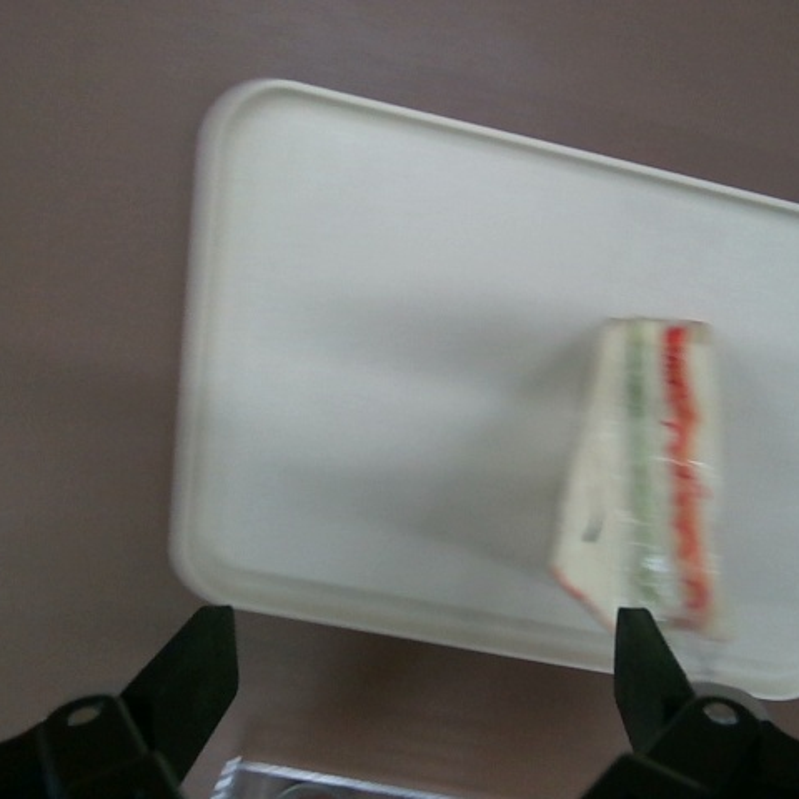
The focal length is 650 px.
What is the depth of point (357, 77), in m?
0.276
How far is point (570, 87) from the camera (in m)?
0.279
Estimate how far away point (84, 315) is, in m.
0.307
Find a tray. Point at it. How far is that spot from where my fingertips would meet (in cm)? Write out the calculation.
Where the fingertips would meet: pixel (431, 615), depth ≈ 16.3 cm
Tray: pixel (375, 333), depth ≈ 31.1 cm
Ahead = object depth - fingertip depth = 31.1 - 16.3 = 14.8 cm
Right of the fingertips ≈ -3.8 cm
Down from the fingertips ≈ -8.8 cm
Straight-line distance = sqrt(ahead^2 + right^2 + down^2) = sqrt(14.8^2 + (-3.8)^2 + (-8.8)^2) = 17.6 cm
